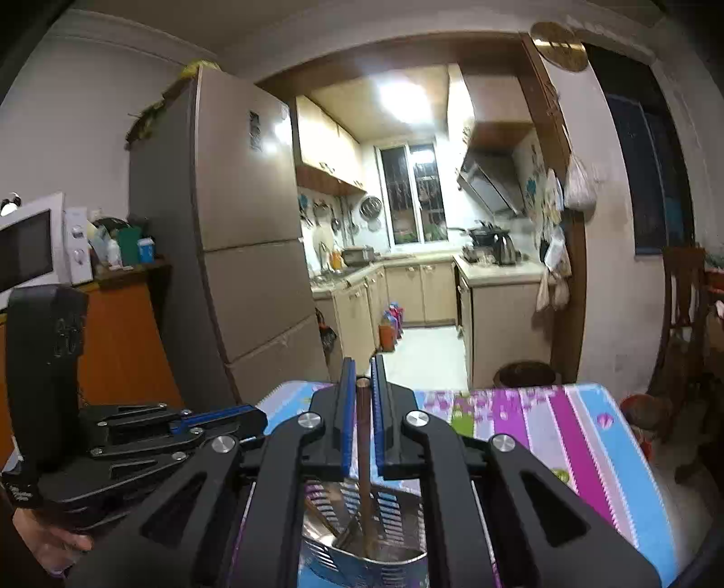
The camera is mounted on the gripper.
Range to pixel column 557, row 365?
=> About 1.311 metres from the camera.
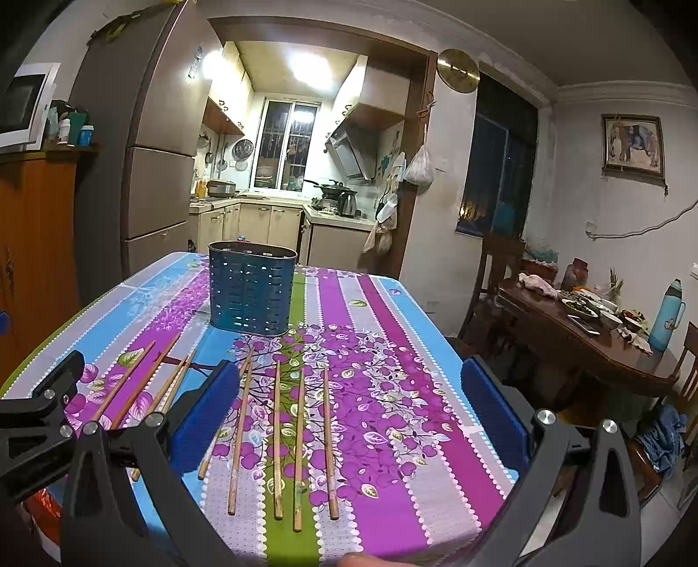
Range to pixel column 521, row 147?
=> About 1.709 metres from the camera.
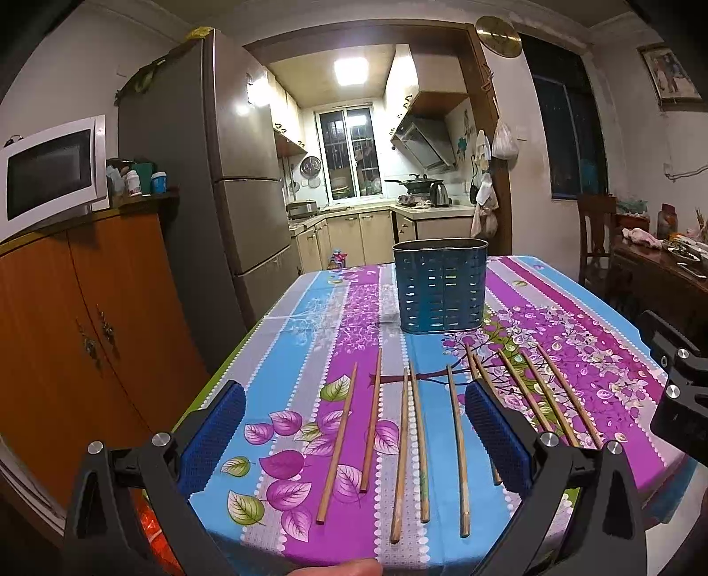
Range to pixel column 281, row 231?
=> About 1.283 metres from the camera.
